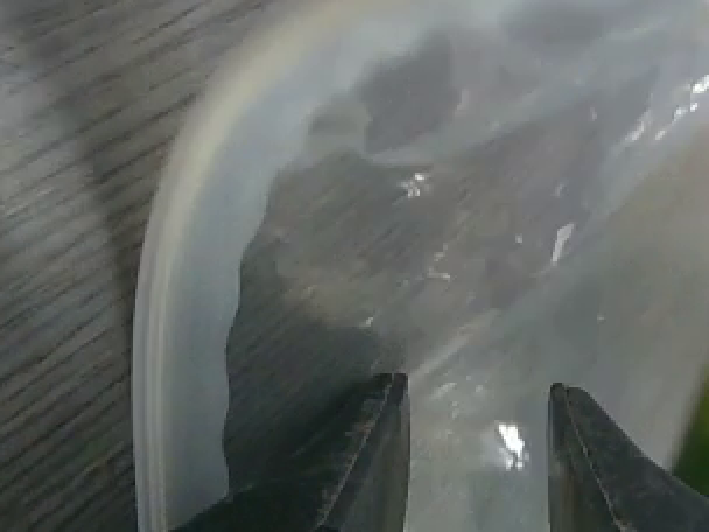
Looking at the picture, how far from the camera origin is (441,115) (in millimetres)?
139

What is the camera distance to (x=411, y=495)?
152mm

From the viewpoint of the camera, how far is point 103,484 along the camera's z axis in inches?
4.33

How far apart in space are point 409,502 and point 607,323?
5.1cm

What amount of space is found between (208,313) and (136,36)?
0.034m

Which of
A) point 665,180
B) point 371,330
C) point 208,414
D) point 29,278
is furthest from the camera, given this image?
point 665,180

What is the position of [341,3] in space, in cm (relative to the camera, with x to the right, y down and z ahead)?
(-0.1, -3.4, 12.0)

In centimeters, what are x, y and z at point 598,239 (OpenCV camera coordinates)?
(4.5, -0.5, 16.6)

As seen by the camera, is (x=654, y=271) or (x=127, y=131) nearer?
(x=127, y=131)

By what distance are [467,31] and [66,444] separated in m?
0.081

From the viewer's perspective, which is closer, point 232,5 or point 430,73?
point 232,5

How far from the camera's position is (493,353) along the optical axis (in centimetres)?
15.7

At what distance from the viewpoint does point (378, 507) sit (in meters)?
0.116

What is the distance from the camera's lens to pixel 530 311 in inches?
6.31

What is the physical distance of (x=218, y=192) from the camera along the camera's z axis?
0.112 metres

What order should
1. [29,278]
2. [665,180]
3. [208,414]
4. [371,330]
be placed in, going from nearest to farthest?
1. [29,278]
2. [208,414]
3. [371,330]
4. [665,180]

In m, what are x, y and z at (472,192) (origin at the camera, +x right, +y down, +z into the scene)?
(0.019, -0.012, 0.147)

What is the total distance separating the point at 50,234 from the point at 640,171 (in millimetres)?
111

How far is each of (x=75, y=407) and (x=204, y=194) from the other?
28 mm

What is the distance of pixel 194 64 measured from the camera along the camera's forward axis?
0.344 feet

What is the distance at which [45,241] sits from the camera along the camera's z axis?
0.316ft

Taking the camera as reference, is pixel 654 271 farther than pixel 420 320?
Yes

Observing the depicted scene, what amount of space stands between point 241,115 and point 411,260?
0.134 feet
